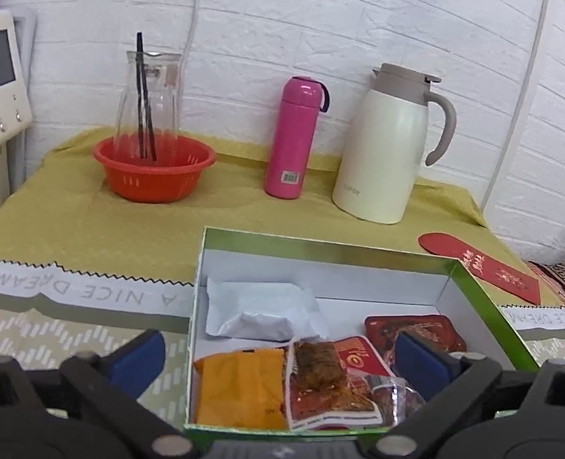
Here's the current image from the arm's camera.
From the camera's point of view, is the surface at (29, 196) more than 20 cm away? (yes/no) Yes
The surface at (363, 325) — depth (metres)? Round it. 0.37 m
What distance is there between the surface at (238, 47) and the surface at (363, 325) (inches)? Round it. 19 in
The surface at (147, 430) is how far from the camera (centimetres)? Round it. 6 cm
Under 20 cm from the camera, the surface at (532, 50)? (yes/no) No
